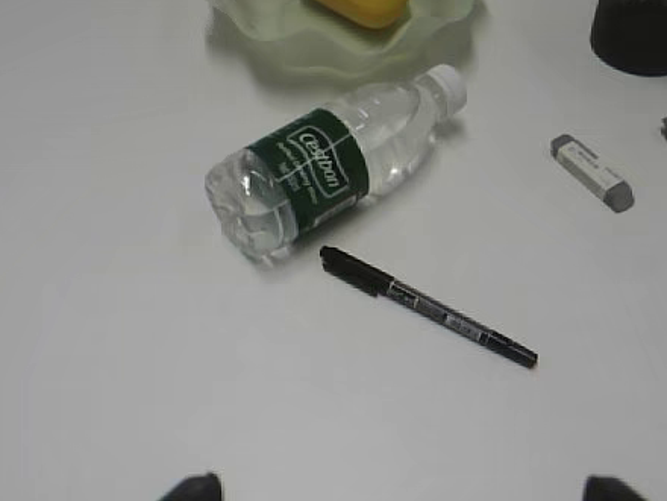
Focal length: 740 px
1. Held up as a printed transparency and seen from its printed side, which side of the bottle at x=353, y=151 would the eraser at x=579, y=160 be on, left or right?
right
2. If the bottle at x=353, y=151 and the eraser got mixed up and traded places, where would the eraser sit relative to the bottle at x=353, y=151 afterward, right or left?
left
